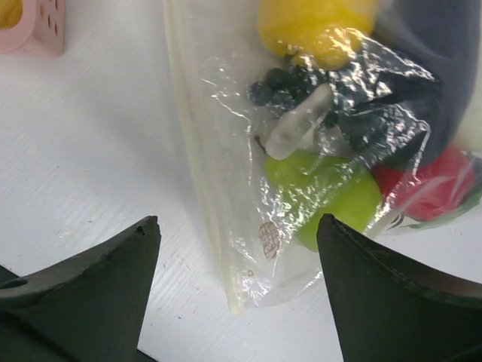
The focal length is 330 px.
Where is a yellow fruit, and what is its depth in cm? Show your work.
Position in the image: (314, 29)
Edge pixels: (260, 35), (368, 35)
Apparent span = 368 − 260 = 108 px
True span ≈ 7.7 cm
Depth = focal length × true span ÷ apparent span = 330 × 7.7 ÷ 108 = 23.5 cm
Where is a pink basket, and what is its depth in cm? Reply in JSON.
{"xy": [35, 37], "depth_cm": 16.2}
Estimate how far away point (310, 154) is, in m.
0.227
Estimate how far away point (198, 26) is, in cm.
24.9
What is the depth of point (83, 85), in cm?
23.7
